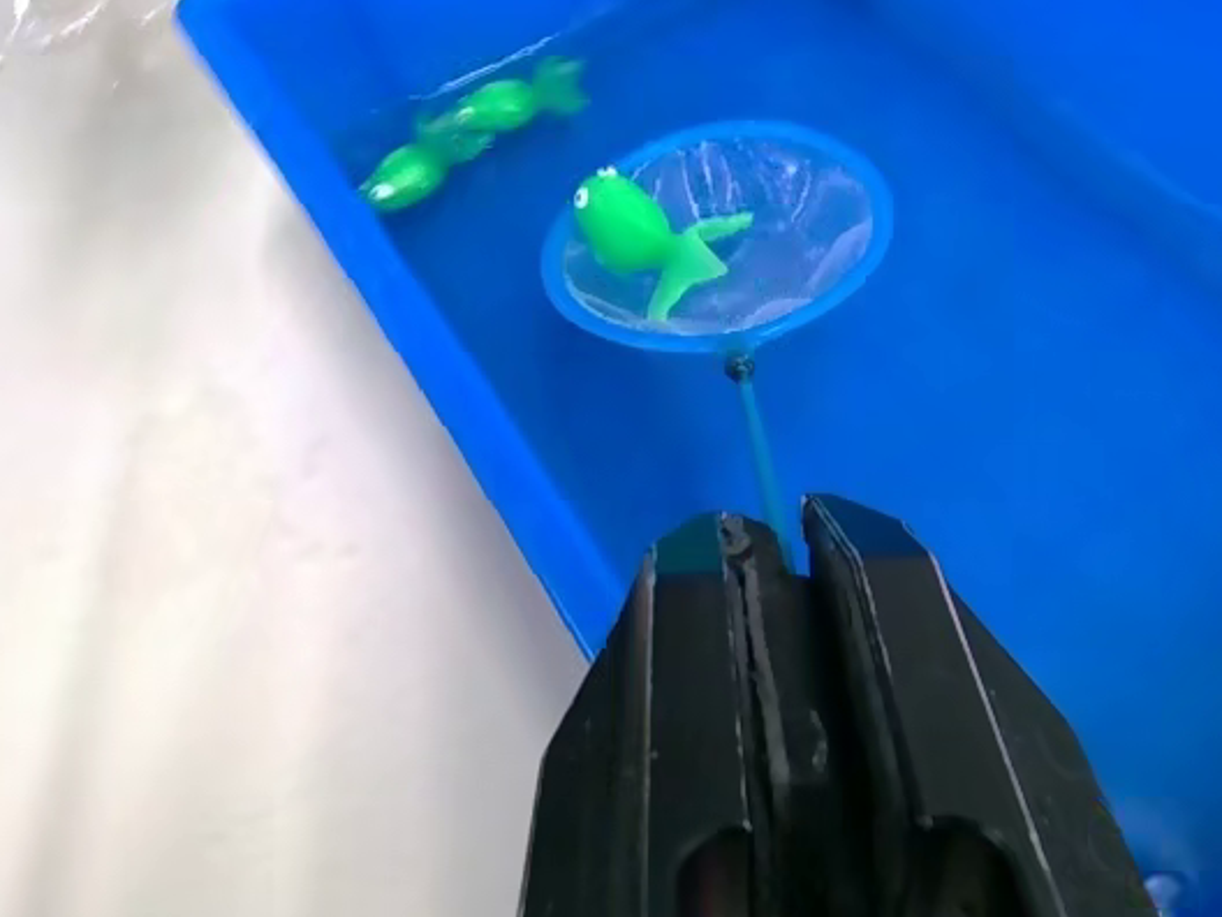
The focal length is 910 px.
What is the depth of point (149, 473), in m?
0.234
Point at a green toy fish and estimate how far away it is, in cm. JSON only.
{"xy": [621, 221], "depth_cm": 19.0}
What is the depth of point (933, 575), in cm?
7.1
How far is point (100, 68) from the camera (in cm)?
32.7
